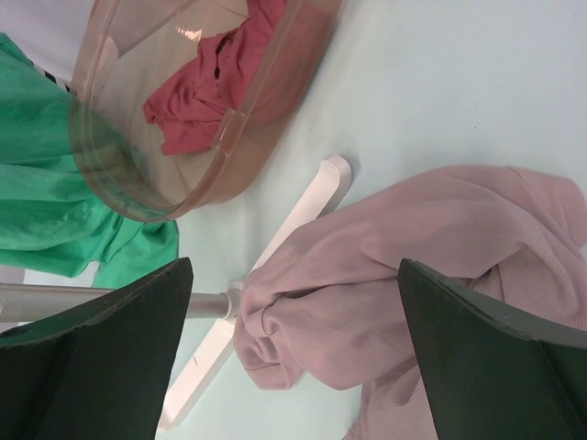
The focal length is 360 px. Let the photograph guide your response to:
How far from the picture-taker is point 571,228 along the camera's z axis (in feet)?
0.785

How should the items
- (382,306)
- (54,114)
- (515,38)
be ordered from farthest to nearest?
1. (54,114)
2. (515,38)
3. (382,306)

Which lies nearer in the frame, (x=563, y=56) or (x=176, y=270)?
(x=176, y=270)

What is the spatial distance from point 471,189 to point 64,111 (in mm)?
507

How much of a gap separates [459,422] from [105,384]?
90 mm

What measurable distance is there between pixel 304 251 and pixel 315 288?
0.101 ft

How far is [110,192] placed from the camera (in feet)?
1.348

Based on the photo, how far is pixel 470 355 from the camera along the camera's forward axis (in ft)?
0.290

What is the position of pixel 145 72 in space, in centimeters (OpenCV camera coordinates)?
(-23.2, -22.8, 54.2)

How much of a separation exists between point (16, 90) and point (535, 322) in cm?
55.3

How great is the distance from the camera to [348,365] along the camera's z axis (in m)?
0.249

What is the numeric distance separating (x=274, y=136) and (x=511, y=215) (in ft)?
0.781

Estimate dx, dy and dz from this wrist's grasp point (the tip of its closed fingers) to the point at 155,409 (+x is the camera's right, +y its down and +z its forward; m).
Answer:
(-0.044, 0.042, -0.037)

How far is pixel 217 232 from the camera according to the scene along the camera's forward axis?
1.459 feet

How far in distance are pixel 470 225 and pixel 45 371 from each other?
23.6cm

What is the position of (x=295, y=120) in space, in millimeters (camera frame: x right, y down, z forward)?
(-2, -115, 407)

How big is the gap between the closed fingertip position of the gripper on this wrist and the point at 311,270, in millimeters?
138

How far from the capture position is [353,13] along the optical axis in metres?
0.388

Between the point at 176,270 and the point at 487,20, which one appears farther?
the point at 487,20

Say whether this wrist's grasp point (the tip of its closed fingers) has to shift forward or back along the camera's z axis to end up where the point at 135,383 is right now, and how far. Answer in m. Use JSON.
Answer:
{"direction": "back", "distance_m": 0.051}

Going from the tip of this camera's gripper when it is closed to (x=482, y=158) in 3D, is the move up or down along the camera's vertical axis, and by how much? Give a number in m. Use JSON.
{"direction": "up", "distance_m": 0.069}

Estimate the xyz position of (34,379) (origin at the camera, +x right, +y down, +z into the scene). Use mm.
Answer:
(-45, 27, 61)

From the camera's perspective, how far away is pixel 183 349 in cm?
44.1

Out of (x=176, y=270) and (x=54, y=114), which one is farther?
(x=54, y=114)

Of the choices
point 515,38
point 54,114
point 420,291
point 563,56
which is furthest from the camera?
point 54,114

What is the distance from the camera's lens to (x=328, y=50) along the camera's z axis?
1.304 feet

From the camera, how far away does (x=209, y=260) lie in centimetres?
44.4
